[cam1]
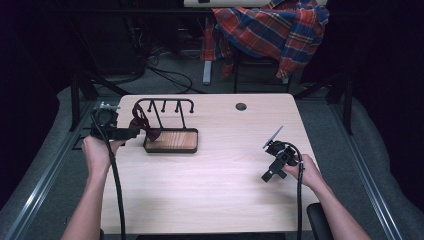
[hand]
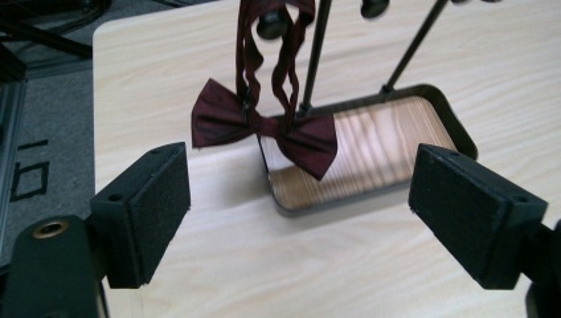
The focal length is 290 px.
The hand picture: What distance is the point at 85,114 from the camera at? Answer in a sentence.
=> Relative to the camera, the point at 85,114 sits at a depth of 106 centimeters.
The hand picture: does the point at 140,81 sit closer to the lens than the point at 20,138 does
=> yes
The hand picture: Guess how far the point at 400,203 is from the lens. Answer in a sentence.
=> The camera sees the point at 400,203 at a depth of 28 centimeters.
